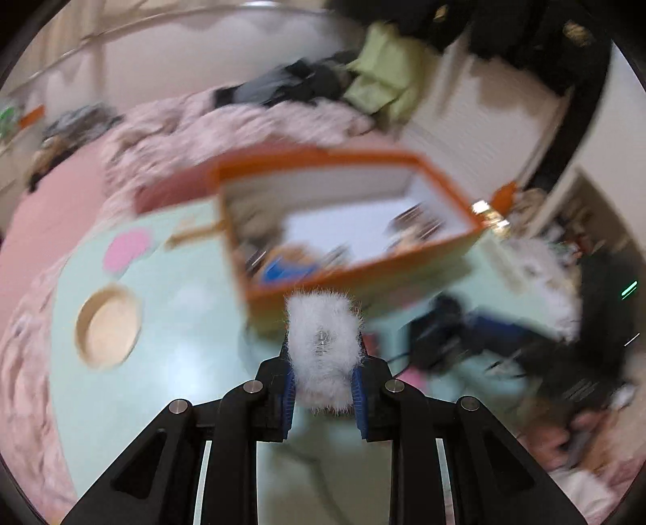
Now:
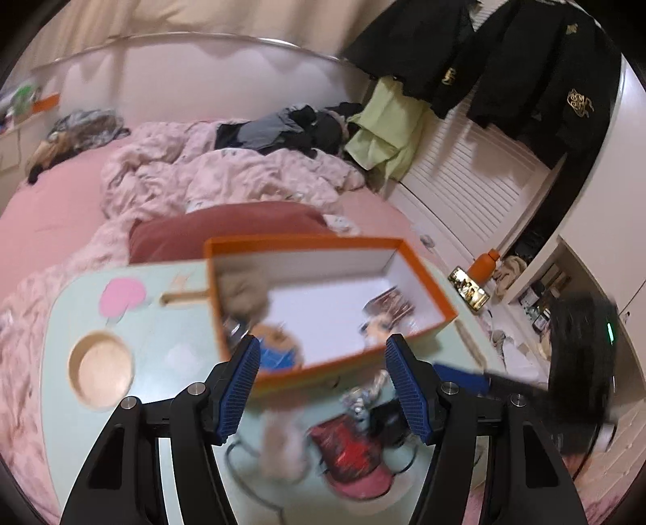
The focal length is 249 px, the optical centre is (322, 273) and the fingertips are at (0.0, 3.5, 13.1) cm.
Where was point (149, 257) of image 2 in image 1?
[155, 210]
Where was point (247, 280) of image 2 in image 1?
[261, 205]
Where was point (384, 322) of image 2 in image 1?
[413, 236]
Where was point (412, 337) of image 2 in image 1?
[449, 242]
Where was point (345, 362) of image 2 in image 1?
[379, 267]
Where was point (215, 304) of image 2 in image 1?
[228, 234]
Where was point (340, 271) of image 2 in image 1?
[358, 191]
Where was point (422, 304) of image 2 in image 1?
[452, 217]
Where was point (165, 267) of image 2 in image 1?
[170, 213]
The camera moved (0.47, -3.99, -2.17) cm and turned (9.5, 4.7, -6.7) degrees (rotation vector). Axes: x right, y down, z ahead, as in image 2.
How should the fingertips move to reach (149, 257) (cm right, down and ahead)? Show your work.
Same point in image 1: (155, 210)
Lens distortion: too large to triangulate
Depth ≈ 26.4 cm
Right of the camera ≈ -22.2 cm
Down from the camera ≈ -2.1 cm
From the fingertips = (right, down, depth) − fingertips = (-22.2, -2.1, 26.4) − (0.0, 3.5, 13.1) = (-22.2, -5.6, 13.3) cm
Would closing now pinch that exact spot? no
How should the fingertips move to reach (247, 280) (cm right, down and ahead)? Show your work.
Same point in image 1: (261, 205)
Lens distortion: too large to triangulate
Depth ≈ 22.4 cm
Right of the camera ≈ -7.0 cm
Down from the camera ≈ 0.6 cm
From the fingertips = (right, down, depth) − fingertips = (-7.0, 0.6, 22.4) − (0.0, 3.5, 13.1) = (-7.0, -2.9, 9.3) cm
Would closing now pinch that exact spot? no
